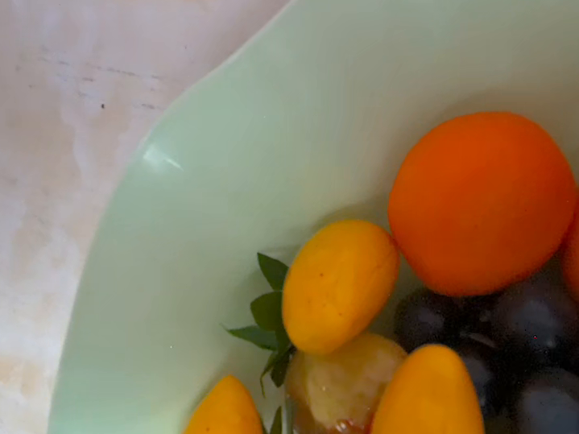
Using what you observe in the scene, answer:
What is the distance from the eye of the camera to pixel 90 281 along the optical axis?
0.120m

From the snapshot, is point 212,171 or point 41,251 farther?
point 41,251

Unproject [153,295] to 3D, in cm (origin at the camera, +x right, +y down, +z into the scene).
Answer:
(-3.1, 1.7, 12.6)

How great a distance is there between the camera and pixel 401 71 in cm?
11.6

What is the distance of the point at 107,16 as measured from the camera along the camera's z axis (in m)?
0.194

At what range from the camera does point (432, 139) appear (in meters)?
0.122

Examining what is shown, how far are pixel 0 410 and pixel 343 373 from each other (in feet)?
0.492

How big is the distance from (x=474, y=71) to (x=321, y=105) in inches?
1.35

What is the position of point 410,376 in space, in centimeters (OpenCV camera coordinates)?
(2.5, 3.0, 11.0)

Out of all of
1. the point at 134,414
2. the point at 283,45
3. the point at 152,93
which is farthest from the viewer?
the point at 152,93

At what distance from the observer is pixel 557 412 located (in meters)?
0.105

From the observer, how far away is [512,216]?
0.375 ft

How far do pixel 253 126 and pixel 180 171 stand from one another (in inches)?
0.77

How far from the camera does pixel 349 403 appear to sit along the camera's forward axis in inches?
4.92

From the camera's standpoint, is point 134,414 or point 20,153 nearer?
point 134,414

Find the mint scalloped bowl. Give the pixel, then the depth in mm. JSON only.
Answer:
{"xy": [312, 89], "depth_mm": 113}

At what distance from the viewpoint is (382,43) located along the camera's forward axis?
0.111 metres

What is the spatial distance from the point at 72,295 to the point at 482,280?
0.477 ft
